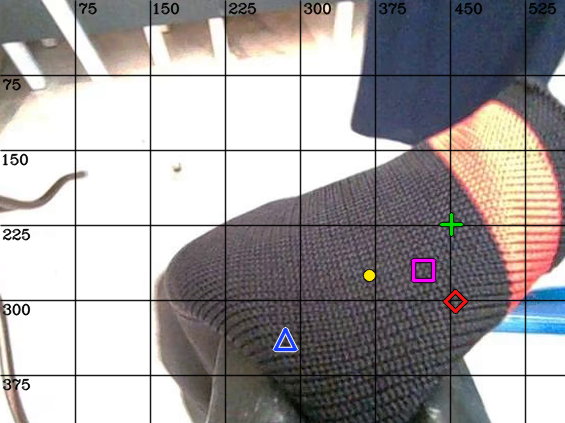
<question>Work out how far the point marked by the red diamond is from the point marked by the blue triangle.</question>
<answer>Approx. 1 in.</answer>
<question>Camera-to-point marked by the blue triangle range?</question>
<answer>Approx. 2 in.</answer>
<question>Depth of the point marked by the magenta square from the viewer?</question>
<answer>Approx. 2 in.</answer>
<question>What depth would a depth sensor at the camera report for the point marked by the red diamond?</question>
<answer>Approx. 2 in.</answer>
